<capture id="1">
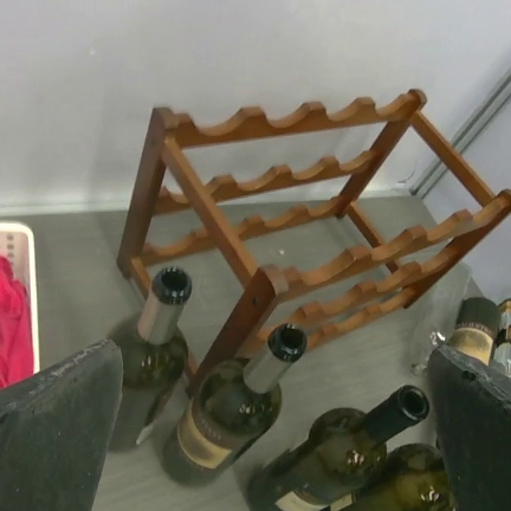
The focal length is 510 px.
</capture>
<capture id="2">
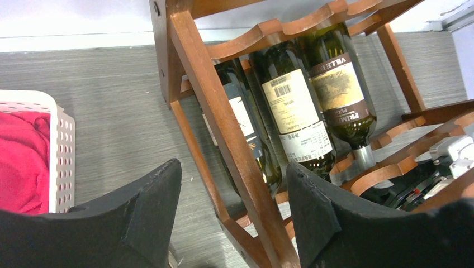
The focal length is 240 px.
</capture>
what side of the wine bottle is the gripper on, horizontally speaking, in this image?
left

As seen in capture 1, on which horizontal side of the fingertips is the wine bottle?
left

